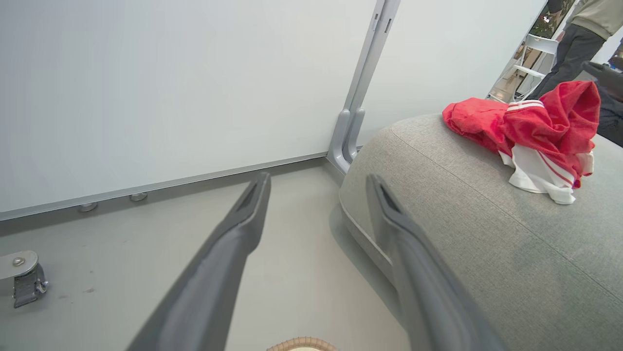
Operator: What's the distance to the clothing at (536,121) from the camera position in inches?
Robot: 12.6 inches.
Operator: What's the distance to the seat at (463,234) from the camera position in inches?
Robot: 13.8 inches.
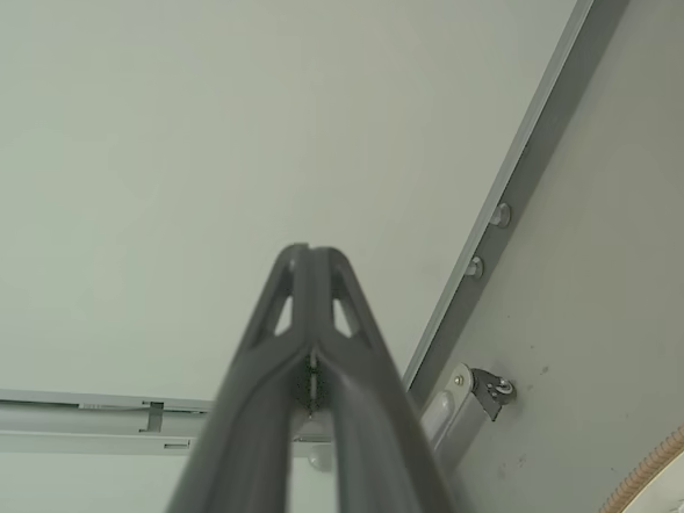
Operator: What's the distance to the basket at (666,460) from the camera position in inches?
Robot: 16.6 inches.
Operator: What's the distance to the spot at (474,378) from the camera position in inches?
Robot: 31.9 inches.
